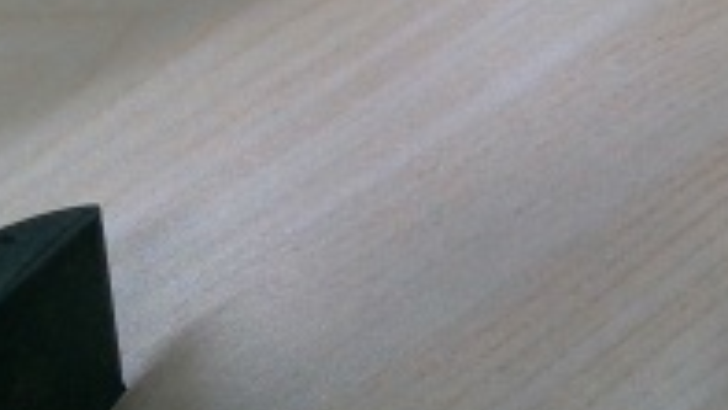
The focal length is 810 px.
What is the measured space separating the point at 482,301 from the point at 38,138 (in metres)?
0.098

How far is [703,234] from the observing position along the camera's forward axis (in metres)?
0.148

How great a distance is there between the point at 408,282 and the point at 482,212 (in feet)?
0.066

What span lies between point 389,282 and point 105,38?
0.088 meters

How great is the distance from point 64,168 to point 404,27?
0.077 m

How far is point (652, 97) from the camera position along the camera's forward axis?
0.536ft

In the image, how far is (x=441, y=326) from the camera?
0.144 m

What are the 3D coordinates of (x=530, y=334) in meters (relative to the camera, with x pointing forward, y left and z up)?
(0.142, -0.030, -0.023)

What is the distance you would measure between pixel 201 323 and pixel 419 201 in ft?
0.154

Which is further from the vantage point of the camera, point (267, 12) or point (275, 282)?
point (267, 12)

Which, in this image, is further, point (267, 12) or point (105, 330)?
point (267, 12)

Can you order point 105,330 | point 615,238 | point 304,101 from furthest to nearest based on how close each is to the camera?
point 304,101
point 615,238
point 105,330

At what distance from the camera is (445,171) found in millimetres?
159

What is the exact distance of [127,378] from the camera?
0.143 meters

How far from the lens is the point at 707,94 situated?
163mm

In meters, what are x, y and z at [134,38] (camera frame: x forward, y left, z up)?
(0.181, 0.051, 0.037)

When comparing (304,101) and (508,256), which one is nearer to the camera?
(508,256)

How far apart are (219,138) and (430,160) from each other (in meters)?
0.044

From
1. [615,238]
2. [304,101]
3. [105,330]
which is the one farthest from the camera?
[304,101]

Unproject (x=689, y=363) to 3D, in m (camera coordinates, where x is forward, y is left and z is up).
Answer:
(0.137, -0.057, -0.028)

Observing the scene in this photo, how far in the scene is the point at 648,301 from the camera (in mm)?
143

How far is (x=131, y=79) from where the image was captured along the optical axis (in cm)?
17.6

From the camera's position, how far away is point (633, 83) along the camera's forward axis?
165 millimetres
